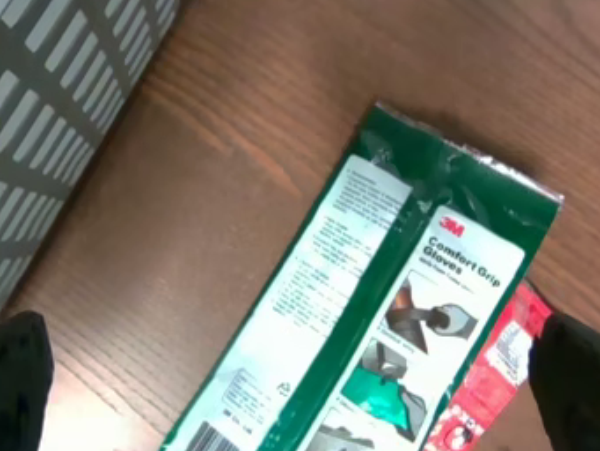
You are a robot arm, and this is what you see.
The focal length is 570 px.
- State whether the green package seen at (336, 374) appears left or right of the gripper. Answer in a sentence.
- To line up with the green package seen at (336, 374), the gripper must shift right.
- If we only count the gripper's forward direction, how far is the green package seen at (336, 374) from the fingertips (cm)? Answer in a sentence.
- Moving straight along its axis, the tool tip reaches the level of the green package seen at (336, 374) after 18.2 centimetres.
